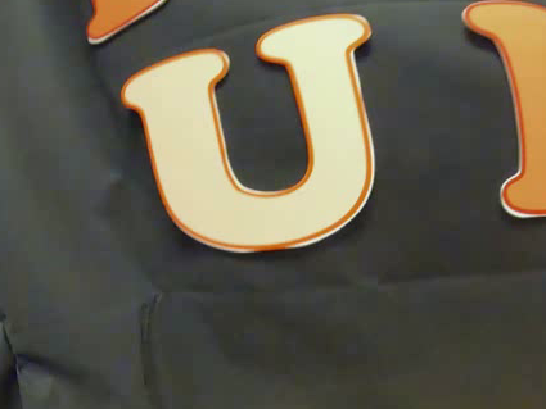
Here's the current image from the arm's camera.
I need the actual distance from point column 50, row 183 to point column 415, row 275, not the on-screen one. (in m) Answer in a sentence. The distance of point column 50, row 183 from point column 415, row 275 is about 0.529 meters.
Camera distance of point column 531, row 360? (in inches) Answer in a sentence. Point column 531, row 360 appears at a camera distance of 17.2 inches.
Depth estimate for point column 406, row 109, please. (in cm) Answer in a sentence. Point column 406, row 109 is at a depth of 45.7 centimeters.
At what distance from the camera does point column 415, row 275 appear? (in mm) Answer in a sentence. Point column 415, row 275 sits 462 millimeters from the camera.
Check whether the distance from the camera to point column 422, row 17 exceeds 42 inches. No.
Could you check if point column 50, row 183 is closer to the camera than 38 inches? Yes.
